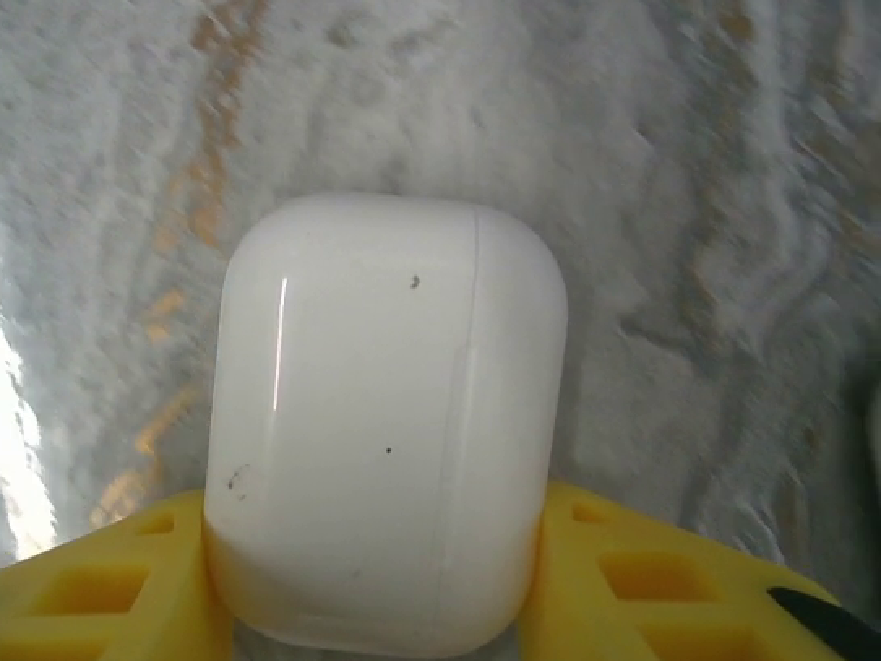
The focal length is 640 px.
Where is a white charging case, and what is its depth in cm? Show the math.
Location: (391, 332)
Endpoints: (212, 407), (550, 441)
Apparent size = √((550 − 212)² + (441 − 407)²) = 340 px
Real size ≈ 4.4 cm
Distance from the camera = focal length × real size / apparent size = 640 × 4.4 / 340 = 8.3 cm
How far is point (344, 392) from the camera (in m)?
0.08
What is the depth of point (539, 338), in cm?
7.9
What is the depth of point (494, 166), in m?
0.10
